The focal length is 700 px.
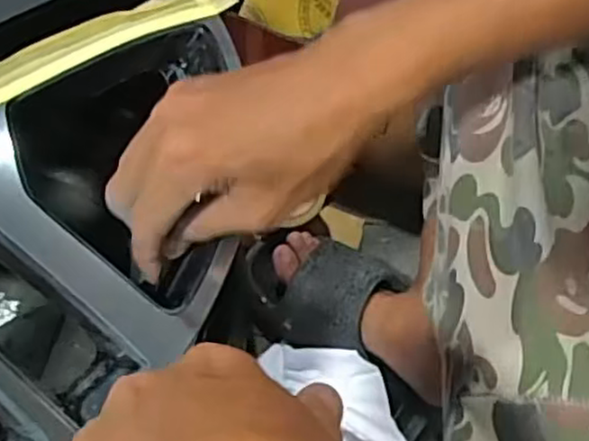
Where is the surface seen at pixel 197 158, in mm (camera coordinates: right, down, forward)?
(-43, -27, 308)

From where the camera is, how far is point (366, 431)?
64.8 cm

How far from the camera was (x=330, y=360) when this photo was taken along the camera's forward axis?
2.229ft

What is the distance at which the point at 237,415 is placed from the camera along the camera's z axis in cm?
15.5

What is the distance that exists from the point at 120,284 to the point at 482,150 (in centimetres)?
21.2

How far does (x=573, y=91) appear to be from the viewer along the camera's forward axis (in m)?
0.398

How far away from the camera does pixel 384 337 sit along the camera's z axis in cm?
64.8

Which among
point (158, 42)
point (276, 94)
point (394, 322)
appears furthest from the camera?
point (394, 322)

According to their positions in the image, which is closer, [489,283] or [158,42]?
[489,283]

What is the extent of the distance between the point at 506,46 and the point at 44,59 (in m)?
0.270

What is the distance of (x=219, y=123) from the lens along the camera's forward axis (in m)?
0.312

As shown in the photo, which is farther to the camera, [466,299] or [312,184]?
[466,299]

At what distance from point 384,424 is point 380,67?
16.68 inches

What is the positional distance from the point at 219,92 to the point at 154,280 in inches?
4.39

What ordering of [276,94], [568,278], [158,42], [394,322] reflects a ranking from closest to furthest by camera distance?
[276,94], [568,278], [158,42], [394,322]

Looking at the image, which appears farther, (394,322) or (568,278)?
(394,322)

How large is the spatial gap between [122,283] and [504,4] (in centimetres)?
22.2

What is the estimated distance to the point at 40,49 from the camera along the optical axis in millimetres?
424

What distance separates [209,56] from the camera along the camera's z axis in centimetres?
45.9

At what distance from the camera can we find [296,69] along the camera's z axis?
0.315 meters

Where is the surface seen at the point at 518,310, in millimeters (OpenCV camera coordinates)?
(120, 48, 387)

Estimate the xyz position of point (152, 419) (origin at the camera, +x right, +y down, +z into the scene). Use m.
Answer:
(-0.033, 0.046, 0.161)

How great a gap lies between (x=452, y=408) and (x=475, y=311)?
5.5 centimetres
